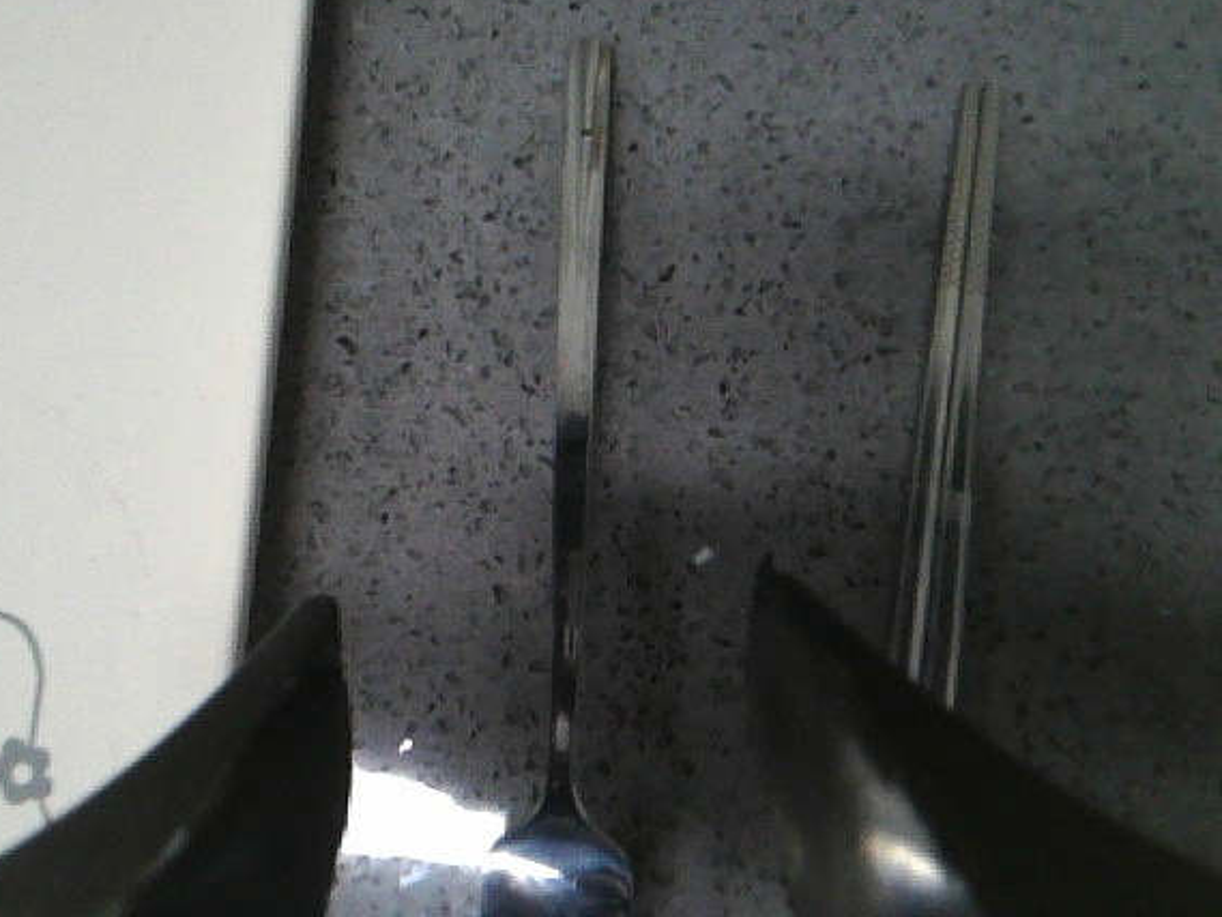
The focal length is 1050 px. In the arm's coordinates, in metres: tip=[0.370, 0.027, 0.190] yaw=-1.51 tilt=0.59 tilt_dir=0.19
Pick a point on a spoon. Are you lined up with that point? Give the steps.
Spoon: pixel (550, 864)
Spot straight below the gripper: (588, 647)
Gap right in the image ≈ -0.007 m
Gap up in the image ≈ -0.034 m
Image right, in the arm's axes = (cos(yaw), sin(yaw)) = (cos(-1.51), sin(-1.51)) = (0.061, -0.998)
Image up, in the arm's axes = (-sin(yaw), cos(yaw)) = (0.998, 0.061)
Move = gap right * image right + gap up * image up = -0.007 * (0.061, -0.998) + (-0.034) * (0.998, 0.061) = (-0.034, 0.005) m
Goal = tip + move = (0.370, 0.027) + (-0.034, 0.005) = (0.336, 0.032) m
Distance to move = sqrt((-0.034)^2 + 0.005^2) = 0.034 m
Lined up (within 0.02 m)? 0.034 >= 0.02, so no
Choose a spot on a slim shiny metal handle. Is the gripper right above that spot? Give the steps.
Slim shiny metal handle: pixel (589, 63)
Spot straight below the gripper: (588, 647)
Gap right in the image ≈ 0.004 m
Gap up in the image ≈ 0.110 m
Image right, in the arm's axes = (cos(yaw), sin(yaw)) = (cos(-1.51), sin(-1.51)) = (0.061, -0.998)
Image up, in the arm's axes = (-sin(yaw), cos(yaw)) = (0.998, 0.061)
Move = gap right * image right + gap up * image up = 0.004 * (0.061, -0.998) + 0.110 * (0.998, 0.061) = (0.110, 0.003) m
Goal = tip + move = (0.370, 0.027) + (0.110, 0.003) = (0.480, 0.030) m
Distance to move = sqrt(0.110^2 + 0.003^2) = 0.110 m
Lined up (within 0.02 m)? 0.110 >= 0.02, so no
